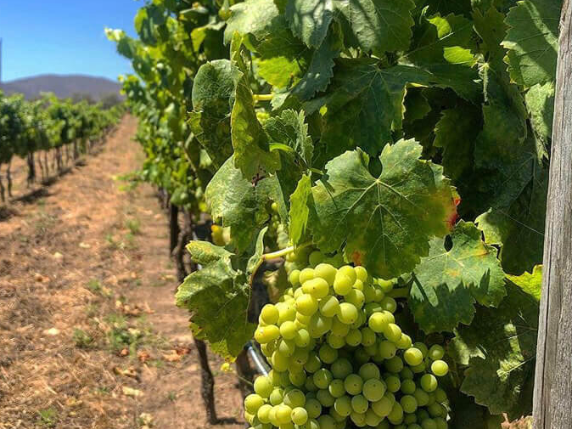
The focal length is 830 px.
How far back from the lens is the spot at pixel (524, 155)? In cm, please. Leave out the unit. 68.0
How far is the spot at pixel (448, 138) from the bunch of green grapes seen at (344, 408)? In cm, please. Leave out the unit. 24.6
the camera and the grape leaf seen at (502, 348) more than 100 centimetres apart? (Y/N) N
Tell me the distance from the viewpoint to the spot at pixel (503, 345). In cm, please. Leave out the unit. 63.1
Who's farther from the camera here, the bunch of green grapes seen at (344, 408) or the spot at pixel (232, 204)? spot at pixel (232, 204)
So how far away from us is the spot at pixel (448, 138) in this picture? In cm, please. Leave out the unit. 69.1
